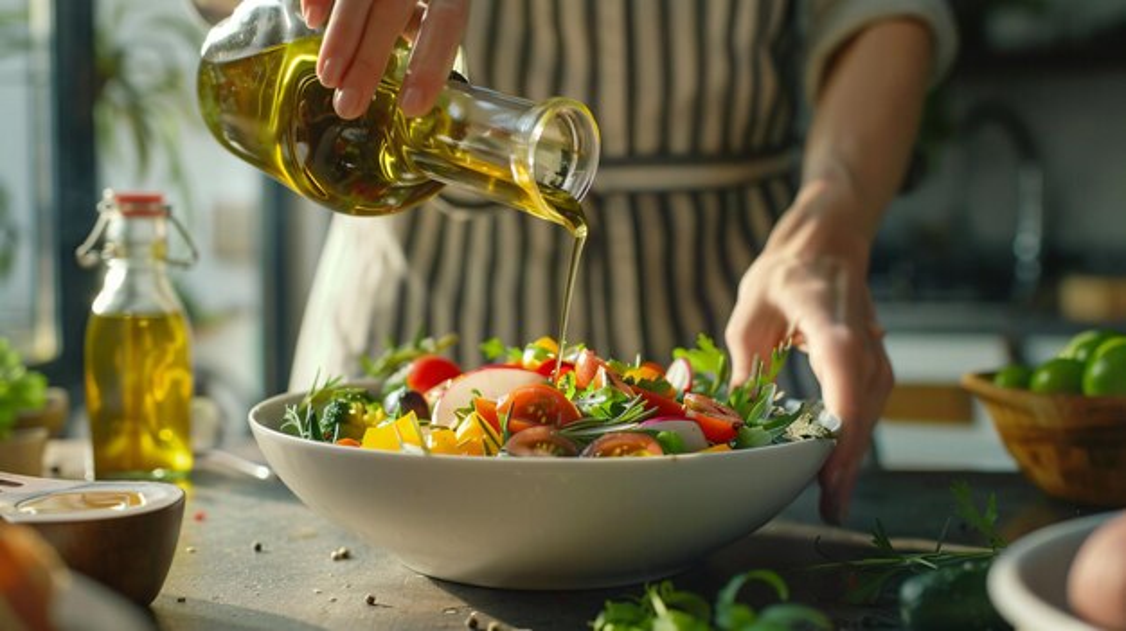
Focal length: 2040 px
Q1. Is the glass bottle with cork at (137, 342) more than 5 cm in width? Return a boolean.
A1. True

Q2. Let me know the depth of the glass bottle with cork at (137, 342). In cm, please. Roughly is fine.
A2. 135

Q3. Can you estimate how long the glass bottle with cork at (137, 342) is? In cm, please. Roughly is fine.
A3. 19

